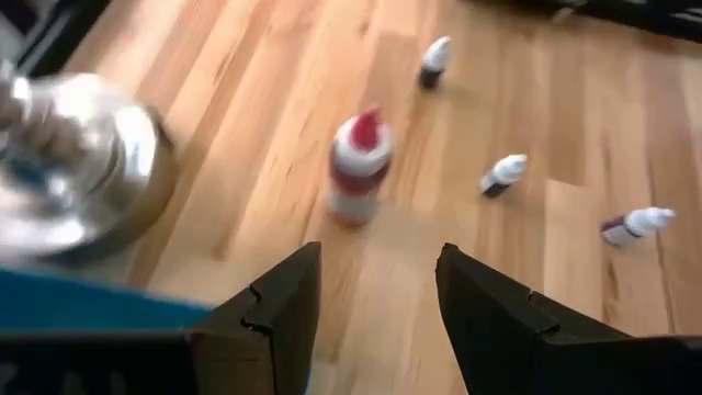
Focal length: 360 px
nearest pick (the pink-capped bottle @ (x=359, y=165), pixel (x=361, y=305)) = the pink-capped bottle @ (x=359, y=165)
pixel (x=361, y=305) to the pink-capped bottle @ (x=359, y=165) dist = 10.8 cm
distance from camera to pixel (x=132, y=31) = 30.5 cm
